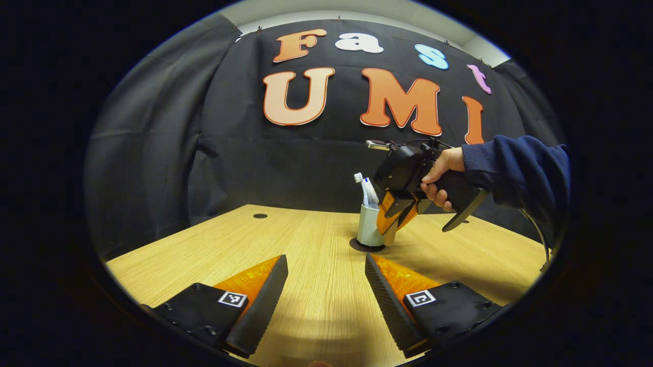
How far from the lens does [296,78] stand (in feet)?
1.884

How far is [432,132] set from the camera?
0.583 m

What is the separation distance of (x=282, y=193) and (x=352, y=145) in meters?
0.382

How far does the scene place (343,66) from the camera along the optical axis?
0.547m

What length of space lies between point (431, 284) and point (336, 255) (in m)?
0.304

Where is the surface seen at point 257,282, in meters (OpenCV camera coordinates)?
(-0.047, 0.076, 0.085)

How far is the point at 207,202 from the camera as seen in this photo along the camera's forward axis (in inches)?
21.34

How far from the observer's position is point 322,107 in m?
0.602

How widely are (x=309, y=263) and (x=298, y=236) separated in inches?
5.79

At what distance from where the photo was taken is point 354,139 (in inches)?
24.81

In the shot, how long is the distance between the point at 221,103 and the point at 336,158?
575 mm

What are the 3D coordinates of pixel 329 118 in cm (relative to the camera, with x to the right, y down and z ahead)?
(1.5, -31.1, 61.3)

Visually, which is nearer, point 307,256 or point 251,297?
point 251,297

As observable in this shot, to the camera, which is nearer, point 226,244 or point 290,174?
point 226,244

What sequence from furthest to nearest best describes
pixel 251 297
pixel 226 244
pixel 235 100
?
pixel 235 100 → pixel 226 244 → pixel 251 297

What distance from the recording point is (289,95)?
0.596 m

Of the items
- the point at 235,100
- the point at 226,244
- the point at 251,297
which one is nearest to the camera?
the point at 251,297

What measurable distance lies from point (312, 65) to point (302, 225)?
0.788 m

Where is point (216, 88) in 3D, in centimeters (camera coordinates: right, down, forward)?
(-47.0, -46.8, 45.0)

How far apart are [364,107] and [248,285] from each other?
711 millimetres

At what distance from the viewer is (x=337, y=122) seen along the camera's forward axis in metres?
0.616

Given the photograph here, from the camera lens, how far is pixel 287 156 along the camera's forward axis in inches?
25.95

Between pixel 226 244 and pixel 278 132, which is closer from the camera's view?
pixel 226 244
